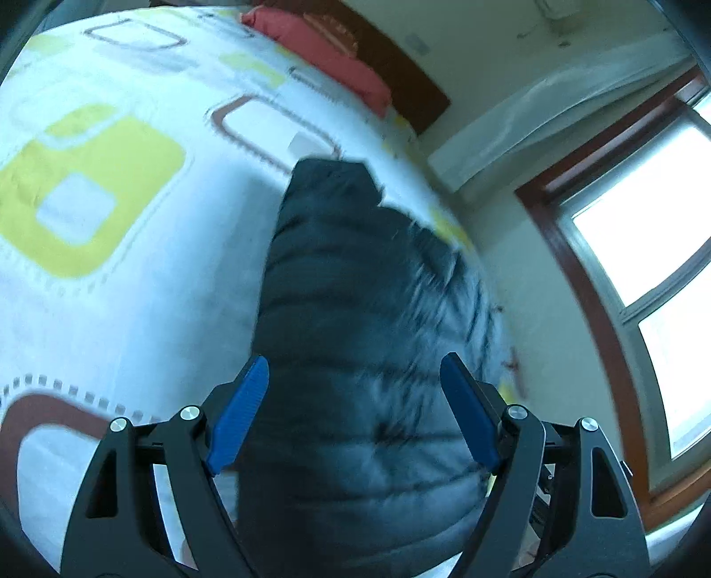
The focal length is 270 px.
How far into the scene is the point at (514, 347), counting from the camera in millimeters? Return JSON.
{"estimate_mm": 773}
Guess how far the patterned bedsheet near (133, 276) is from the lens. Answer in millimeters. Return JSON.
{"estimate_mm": 155}
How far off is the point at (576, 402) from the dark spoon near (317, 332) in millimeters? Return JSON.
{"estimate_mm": null}
